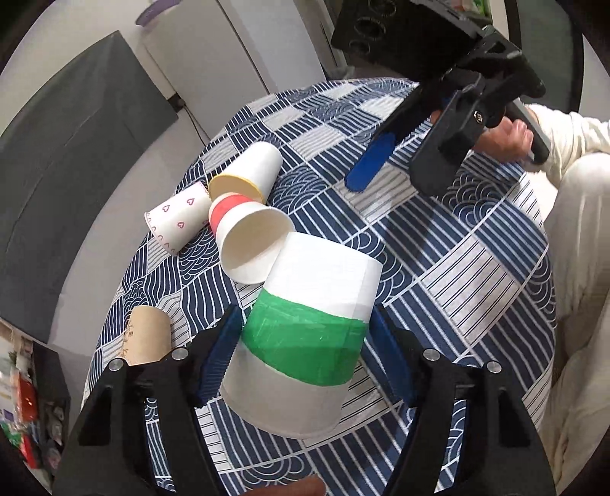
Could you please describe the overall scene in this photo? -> A gripper with dark jaws is around a paper cup above a table covered with a patterned cloth, where several other cups are lying or standing. On the right, a person in light clothing holds another black gripper with a blue tip. A large dark grey panel and pale furniture can be seen in the background.
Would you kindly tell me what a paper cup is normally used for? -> It is normally used for holding drinks.
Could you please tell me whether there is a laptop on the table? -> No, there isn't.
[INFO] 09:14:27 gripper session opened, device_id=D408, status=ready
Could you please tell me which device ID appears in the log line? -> The device ID is D408.
If I'm looking through this camera, how far away is the point at x=147, y=340? -> About 18.1 centimeters.
